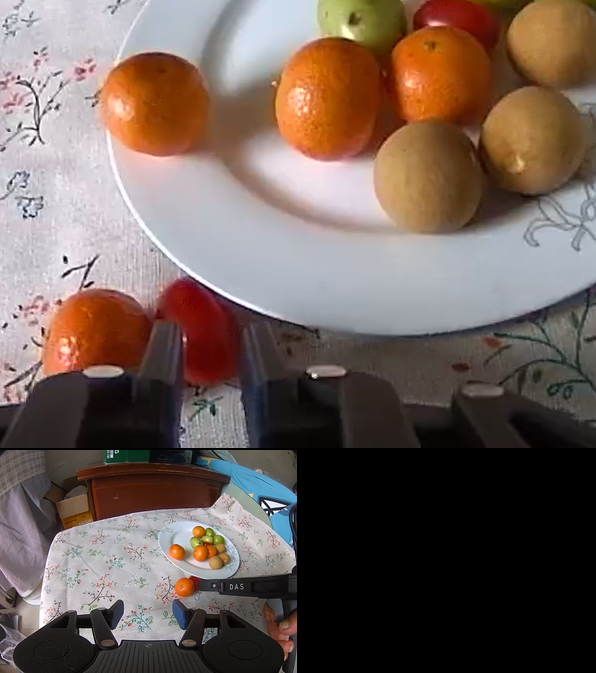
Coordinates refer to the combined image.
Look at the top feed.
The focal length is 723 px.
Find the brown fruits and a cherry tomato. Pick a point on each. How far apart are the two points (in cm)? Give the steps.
Brown fruits: at (430, 176), depth ≈ 16.5 cm
Cherry tomato: at (208, 329), depth ≈ 16.9 cm
Difference in the image plane ≈ 6.4 cm
Depth difference = 16.9 - 16.5 = 0.4 cm
Total distance = √(difference in the image plane² + depth difference²) = √(6.4² + 0.4²) = 6.4 cm
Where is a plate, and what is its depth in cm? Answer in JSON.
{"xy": [310, 265], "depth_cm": 18.2}
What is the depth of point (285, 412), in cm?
9.6
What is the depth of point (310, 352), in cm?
17.7
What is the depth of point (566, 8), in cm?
17.5
